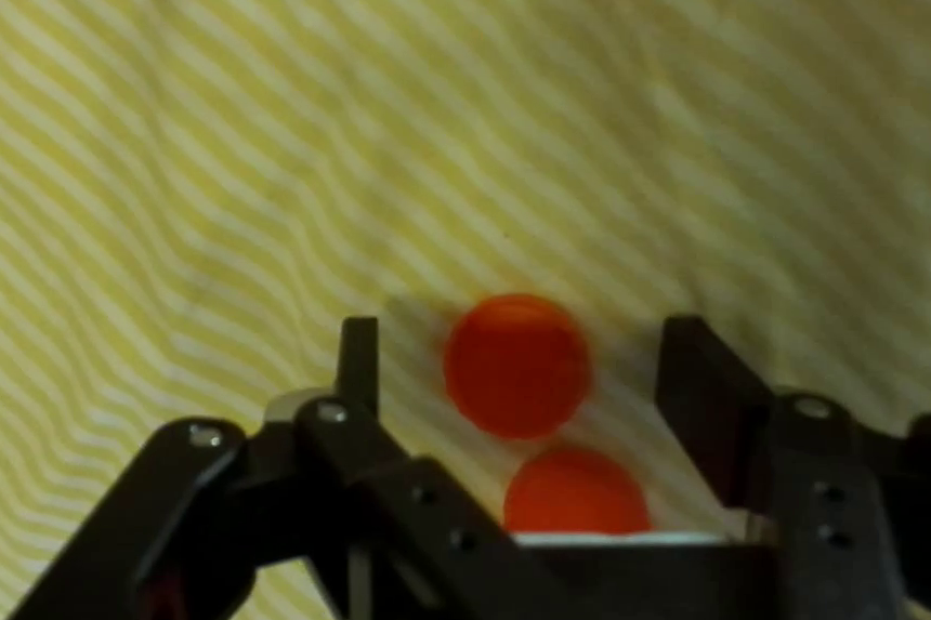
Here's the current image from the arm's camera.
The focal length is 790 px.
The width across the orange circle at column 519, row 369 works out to 3.1 centimeters.
